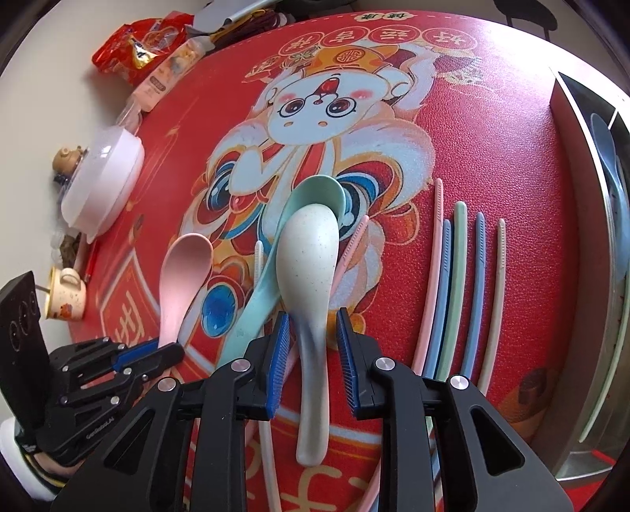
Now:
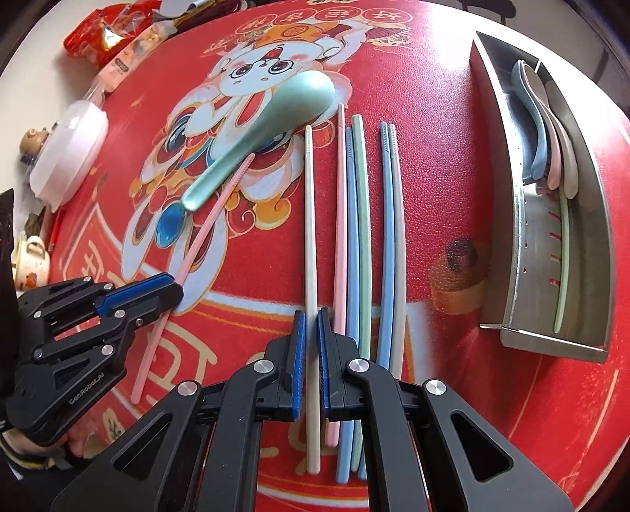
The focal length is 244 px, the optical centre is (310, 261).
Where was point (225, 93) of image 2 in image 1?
[275, 138]
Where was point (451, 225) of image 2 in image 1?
[531, 354]
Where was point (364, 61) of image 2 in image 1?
[442, 107]
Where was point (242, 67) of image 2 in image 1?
[293, 102]
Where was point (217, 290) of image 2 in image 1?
hidden
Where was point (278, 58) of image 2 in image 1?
[335, 93]
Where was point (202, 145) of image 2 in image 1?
[251, 212]
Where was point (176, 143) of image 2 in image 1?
[220, 201]
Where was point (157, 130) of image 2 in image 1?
[197, 176]
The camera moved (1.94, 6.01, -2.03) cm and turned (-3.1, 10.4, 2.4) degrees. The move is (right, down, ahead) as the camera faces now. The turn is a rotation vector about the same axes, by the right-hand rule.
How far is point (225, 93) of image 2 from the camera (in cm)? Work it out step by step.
Match in image 1: (275, 138)
Lens distortion: too large to triangulate
Depth by eye ≈ 20.0 cm
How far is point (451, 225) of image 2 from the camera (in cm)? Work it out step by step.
Match in image 1: (531, 354)
Lens distortion: too large to triangulate
Depth by eye ≈ 12.2 cm
